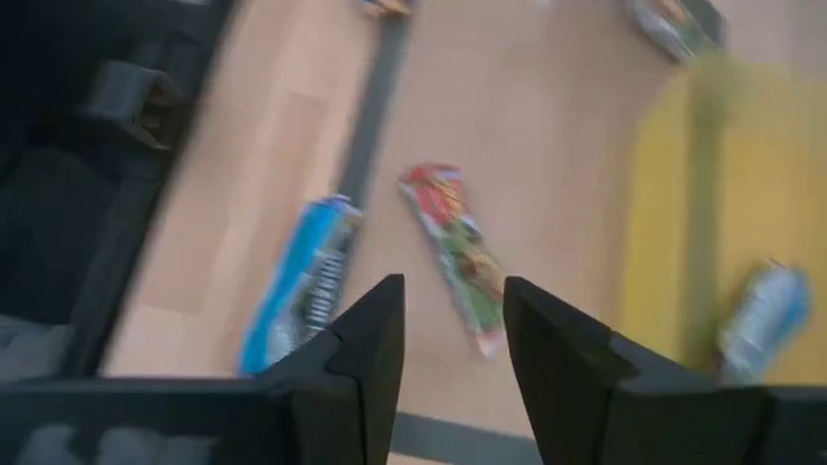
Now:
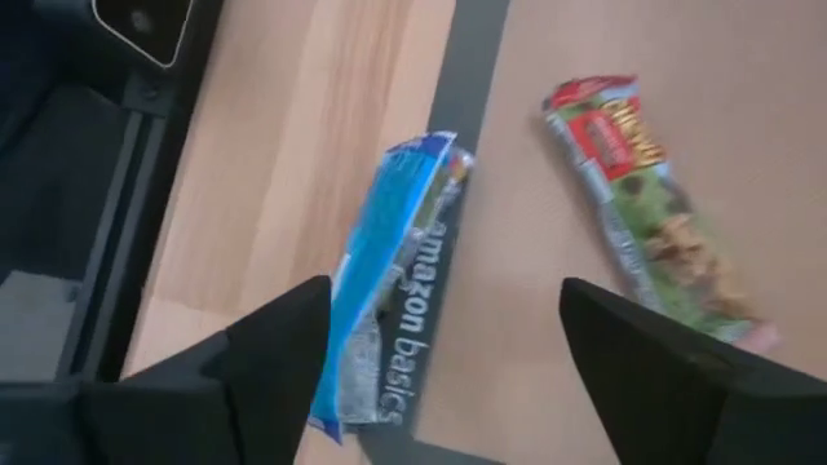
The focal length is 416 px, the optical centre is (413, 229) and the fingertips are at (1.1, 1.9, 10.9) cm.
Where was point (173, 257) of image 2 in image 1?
[152, 278]
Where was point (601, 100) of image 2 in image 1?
[435, 178]
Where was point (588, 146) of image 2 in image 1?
[427, 205]
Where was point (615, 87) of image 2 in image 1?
[443, 171]
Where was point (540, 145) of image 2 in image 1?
[399, 204]
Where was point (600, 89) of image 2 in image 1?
[435, 172]
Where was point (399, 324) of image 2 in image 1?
[309, 316]
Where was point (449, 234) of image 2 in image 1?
[344, 260]
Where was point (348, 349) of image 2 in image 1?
[274, 326]
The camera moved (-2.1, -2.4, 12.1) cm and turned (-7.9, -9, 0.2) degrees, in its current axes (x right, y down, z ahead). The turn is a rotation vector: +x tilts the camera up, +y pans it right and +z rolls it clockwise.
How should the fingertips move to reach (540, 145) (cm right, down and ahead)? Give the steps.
Same point in image 1: (399, 204)
Lens distortion: small
Corrected for the turn = (399, 204) rotated by (7.9, 9, -0.2) degrees = (465, 145)
Parallax in x = 465 - 540 = -75 px
Pixels from centre = 465 - 413 = 52 px
Depth = (focal length * move right - pixels from centre * move ahead) / parallax = (416 * (-2.1) - 52 * 12.1) / (-75) = (-873.6 - 629.2) / (-75) = -1502.8 / (-75) = 20.0 cm
Right of the camera = (x - centre x) * depth / focal length = (540 - 413) * 20.0 / 416 = 6.1 cm
Down from the camera = (y - centre y) * depth / focal length = (145 - 229) * 20.0 / 416 = -4.0 cm
Offset = (right, down, depth) - fingertips = (6.1, -4.0, 20.0) - (1.1, 1.9, 10.9) = (5.0, -5.9, 9.1) cm
Would the fingertips close on that exact spot? no
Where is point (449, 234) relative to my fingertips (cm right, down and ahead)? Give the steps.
Same point in image 1: (344, 260)
Lens distortion: small
Corrected for the turn = (344, 260) rotated by (7.9, 9, -0.2) degrees = (410, 203)
Parallax in x = 410 - 449 = -39 px
Pixels from centre = 410 - 413 = -3 px
Depth = (focal length * move right - pixels from centre * move ahead) / parallax = (416 * (-2.1) - (-3) * 12.1) / (-39) = (-873.6 - (-36.3)) / (-39) = -837.3 / (-39) = 21.5 cm
Right of the camera = (x - centre x) * depth / focal length = (449 - 413) * 21.5 / 416 = 1.9 cm
Down from the camera = (y - centre y) * depth / focal length = (234 - 229) * 21.5 / 416 = 0.3 cm
Offset = (right, down, depth) - fingertips = (1.9, 0.3, 21.5) - (1.1, 1.9, 10.9) = (0.8, -1.6, 10.6) cm
Would the fingertips close on that exact spot? no
